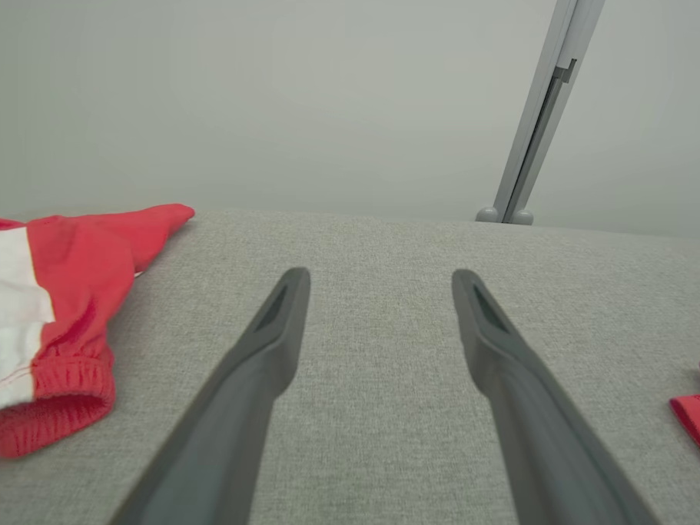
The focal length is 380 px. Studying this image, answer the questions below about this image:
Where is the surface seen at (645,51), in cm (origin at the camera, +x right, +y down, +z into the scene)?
(45.0, -32.3, 51.0)

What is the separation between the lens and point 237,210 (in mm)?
386

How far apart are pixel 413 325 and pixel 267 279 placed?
0.113 m

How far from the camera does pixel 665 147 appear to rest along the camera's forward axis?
593 mm

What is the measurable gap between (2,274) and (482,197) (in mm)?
639

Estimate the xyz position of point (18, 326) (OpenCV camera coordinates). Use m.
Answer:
(-0.158, 0.031, 0.193)

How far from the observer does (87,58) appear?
575 millimetres

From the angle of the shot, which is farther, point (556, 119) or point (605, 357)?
point (556, 119)

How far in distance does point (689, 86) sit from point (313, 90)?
0.605 meters

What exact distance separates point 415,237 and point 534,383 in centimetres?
29.2

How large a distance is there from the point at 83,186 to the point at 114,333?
59.7cm

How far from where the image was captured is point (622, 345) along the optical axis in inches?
9.33

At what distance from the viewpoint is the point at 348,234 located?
13.93 inches

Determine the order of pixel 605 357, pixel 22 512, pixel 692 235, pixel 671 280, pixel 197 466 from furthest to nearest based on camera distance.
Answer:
pixel 692 235 > pixel 671 280 > pixel 605 357 > pixel 22 512 > pixel 197 466

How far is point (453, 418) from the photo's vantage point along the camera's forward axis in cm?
19.5

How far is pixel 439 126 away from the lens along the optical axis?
1.970ft

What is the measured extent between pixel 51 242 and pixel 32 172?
585 mm

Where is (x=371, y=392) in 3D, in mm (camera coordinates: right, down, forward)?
(12, 71, 208)

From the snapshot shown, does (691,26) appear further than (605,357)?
Yes

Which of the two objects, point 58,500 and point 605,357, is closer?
point 58,500

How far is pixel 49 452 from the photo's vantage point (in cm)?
18.0

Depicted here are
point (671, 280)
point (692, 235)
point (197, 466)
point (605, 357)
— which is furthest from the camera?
point (692, 235)

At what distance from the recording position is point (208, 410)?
6.9 centimetres
